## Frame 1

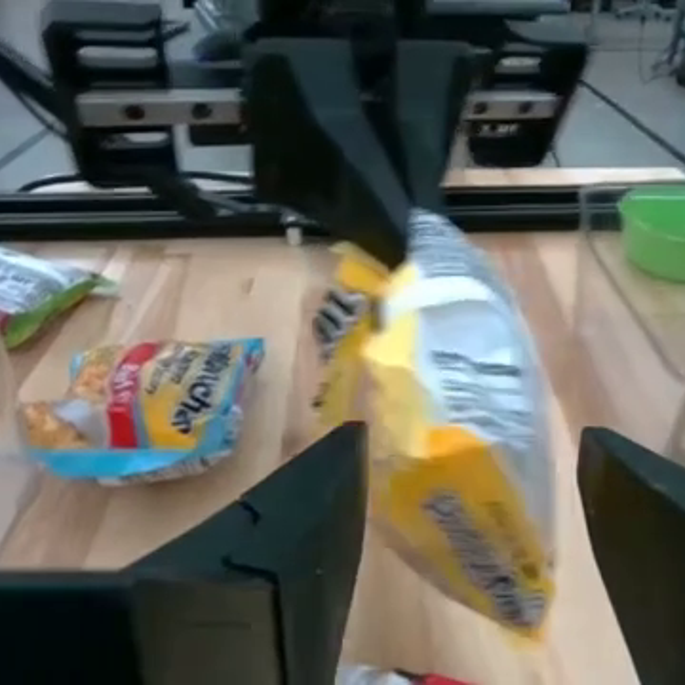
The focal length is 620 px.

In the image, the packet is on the left.
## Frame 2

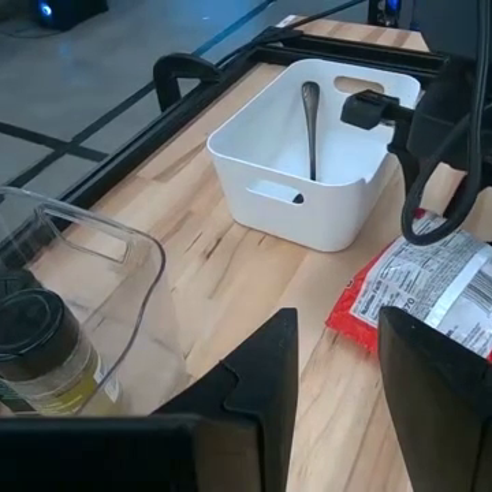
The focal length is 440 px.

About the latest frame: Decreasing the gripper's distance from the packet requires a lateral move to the right.
